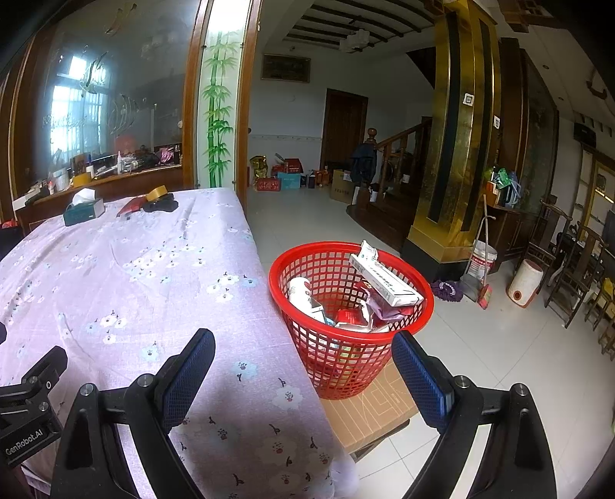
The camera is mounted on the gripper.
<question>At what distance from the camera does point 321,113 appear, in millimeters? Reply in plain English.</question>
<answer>Maybe 3944 mm.</answer>
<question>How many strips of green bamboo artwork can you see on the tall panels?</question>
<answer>One</answer>
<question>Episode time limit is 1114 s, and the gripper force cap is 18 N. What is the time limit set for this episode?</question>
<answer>1114 s</answer>
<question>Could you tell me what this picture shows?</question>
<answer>A black two-fingered gripper faces a table with a floral cloth and a red plastic basket of discarded items, in a tiled room with a wooden staircase and a gold-and-black pillar.</answer>
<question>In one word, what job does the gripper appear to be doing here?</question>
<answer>Tidying</answer>
